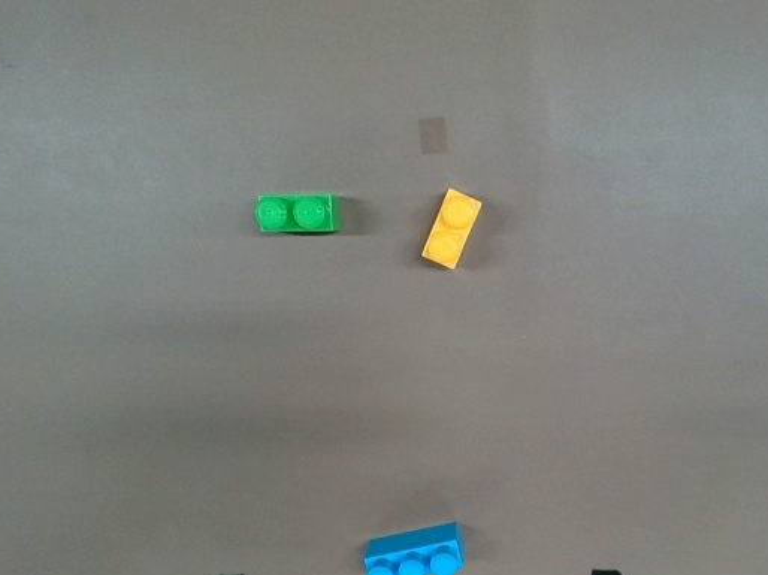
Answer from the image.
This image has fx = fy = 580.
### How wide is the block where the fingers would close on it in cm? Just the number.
3.3

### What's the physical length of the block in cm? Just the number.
6.2

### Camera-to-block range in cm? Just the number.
49.3

